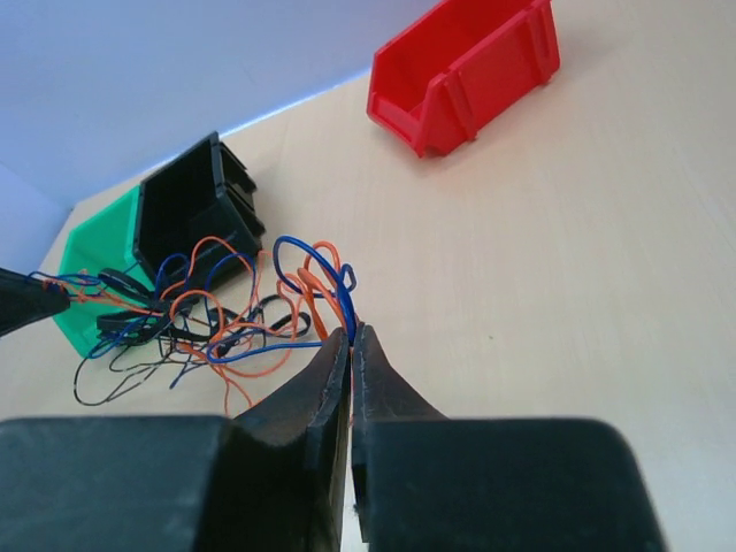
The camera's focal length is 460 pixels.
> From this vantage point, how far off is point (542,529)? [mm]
About 29 mm from the camera.
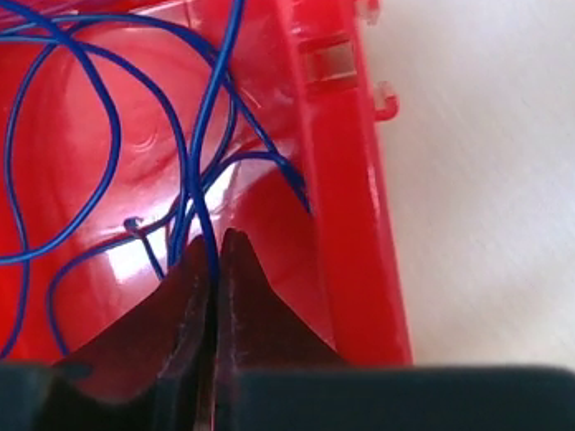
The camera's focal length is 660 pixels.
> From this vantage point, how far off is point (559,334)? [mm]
About 171 mm from the camera.
